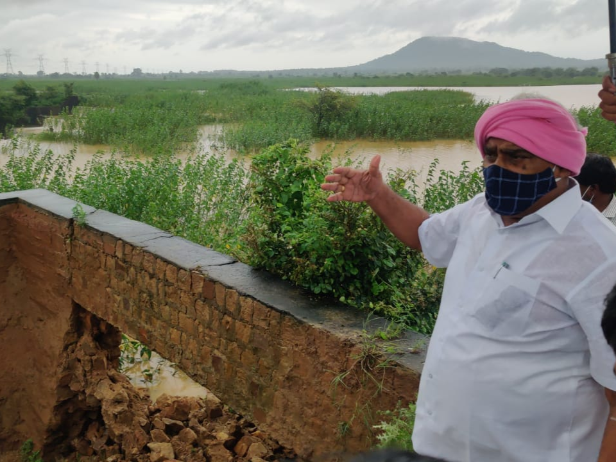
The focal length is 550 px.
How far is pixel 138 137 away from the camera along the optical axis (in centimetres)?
1444

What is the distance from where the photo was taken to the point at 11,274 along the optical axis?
5.54 m

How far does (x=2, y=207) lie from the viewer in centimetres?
529

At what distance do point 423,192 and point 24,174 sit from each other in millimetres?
5484

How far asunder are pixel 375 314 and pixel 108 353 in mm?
3529

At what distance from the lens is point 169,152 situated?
34.5ft

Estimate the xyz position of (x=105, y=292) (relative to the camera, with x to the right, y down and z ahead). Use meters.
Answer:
(-1.65, 0.50, 4.45)

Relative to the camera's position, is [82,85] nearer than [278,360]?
No

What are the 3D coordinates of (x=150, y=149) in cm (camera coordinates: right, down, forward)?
(-390, -201, 1355)

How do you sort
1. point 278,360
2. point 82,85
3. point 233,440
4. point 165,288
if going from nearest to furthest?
point 278,360
point 165,288
point 233,440
point 82,85

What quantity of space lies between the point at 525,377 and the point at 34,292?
5.30 metres

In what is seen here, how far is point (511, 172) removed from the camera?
1.45 m

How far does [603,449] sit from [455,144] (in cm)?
1673

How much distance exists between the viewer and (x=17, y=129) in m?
23.9

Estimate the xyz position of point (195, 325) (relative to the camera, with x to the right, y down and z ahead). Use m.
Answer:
(-0.74, 0.62, 3.59)

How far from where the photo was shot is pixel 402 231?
6.39 ft

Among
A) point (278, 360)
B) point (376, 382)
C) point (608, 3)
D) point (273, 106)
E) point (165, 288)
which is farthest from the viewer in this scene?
point (273, 106)

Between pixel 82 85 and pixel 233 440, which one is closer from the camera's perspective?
pixel 233 440

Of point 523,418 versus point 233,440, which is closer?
point 523,418

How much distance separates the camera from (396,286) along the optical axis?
304cm

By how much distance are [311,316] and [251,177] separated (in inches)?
39.9

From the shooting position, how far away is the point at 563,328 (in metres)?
1.31

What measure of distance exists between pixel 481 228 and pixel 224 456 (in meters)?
3.60
